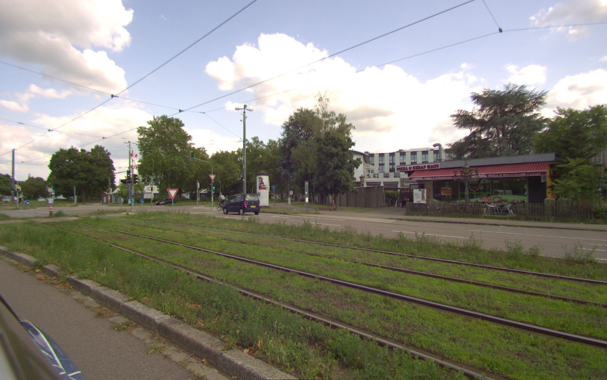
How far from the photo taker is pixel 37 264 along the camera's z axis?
20.8 feet

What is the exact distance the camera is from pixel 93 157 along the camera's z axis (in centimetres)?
7433

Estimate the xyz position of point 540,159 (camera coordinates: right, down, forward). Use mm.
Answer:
(16347, -1931, 21322)

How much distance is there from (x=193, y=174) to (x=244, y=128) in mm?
39233

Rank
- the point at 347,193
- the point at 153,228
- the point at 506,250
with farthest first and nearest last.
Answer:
1. the point at 347,193
2. the point at 153,228
3. the point at 506,250

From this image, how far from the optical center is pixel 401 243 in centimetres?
886

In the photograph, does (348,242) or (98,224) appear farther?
(98,224)

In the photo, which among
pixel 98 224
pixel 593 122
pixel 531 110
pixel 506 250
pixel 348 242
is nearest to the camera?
pixel 506 250

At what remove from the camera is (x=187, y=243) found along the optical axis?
32.7ft

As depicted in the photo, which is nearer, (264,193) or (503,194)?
(503,194)

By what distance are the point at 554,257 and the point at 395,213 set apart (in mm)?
20136

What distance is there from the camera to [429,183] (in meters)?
29.1

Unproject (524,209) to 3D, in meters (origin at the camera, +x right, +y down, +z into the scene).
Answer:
(13.52, 1.21, 18.93)

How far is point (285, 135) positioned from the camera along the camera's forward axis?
63.4 meters

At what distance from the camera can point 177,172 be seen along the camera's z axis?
208ft

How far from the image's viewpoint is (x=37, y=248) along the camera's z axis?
778 cm

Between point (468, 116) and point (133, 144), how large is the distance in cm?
5925

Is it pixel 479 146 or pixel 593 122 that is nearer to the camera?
pixel 593 122

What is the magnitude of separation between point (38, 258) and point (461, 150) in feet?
184

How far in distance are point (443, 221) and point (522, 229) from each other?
187 inches

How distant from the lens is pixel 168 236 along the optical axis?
38.9ft

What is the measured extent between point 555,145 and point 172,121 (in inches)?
2575

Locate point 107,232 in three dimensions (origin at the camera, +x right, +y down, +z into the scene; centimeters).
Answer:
(-802, 176, 1323)
